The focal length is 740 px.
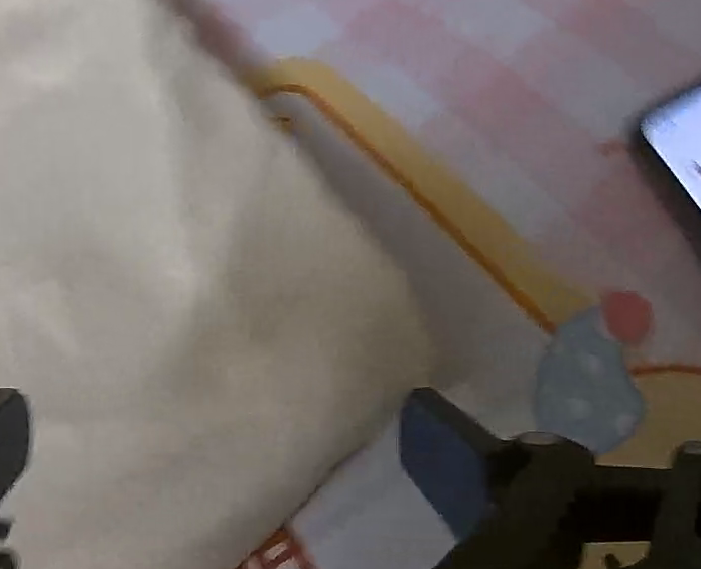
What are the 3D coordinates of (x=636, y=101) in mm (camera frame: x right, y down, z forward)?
(96, -57, 231)

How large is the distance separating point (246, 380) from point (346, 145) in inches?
3.33

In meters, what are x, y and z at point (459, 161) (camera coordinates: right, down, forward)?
(0.035, -0.038, 0.234)

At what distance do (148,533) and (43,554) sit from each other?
34 mm

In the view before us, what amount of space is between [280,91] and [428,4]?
0.07 meters

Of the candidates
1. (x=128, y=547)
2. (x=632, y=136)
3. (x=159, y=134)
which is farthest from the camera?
(x=159, y=134)

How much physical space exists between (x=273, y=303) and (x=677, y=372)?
0.391 ft

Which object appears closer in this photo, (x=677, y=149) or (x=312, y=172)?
(x=677, y=149)

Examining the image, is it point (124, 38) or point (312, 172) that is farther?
point (124, 38)

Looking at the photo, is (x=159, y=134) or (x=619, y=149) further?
(x=159, y=134)

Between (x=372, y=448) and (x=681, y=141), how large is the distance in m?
0.13

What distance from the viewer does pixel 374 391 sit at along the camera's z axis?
0.21 meters

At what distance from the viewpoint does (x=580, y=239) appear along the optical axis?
215 millimetres

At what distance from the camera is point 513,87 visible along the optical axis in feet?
0.80

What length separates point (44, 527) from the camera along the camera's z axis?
199 millimetres

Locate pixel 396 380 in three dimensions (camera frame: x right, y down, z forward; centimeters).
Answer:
(1.3, 2.6, 20.8)

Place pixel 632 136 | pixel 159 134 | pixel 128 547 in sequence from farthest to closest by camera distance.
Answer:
pixel 159 134, pixel 632 136, pixel 128 547

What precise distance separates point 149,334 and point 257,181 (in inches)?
2.43

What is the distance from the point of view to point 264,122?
255mm

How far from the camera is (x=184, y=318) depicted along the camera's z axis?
22.6cm

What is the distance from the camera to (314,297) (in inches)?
8.80

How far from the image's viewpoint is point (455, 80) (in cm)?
24.8

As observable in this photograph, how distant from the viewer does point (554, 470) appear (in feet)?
0.30
